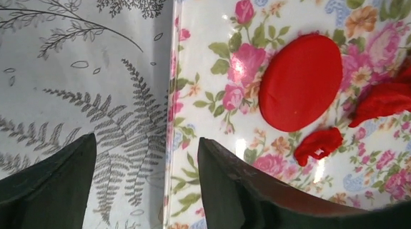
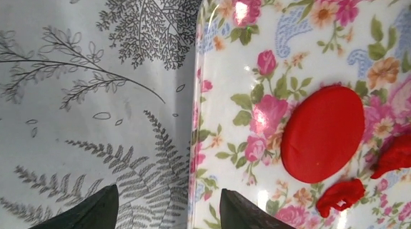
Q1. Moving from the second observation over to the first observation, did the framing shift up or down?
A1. Down.

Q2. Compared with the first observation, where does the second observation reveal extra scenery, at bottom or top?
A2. Top.

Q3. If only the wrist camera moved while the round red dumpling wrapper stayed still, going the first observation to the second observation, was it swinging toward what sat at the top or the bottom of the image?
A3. The top.

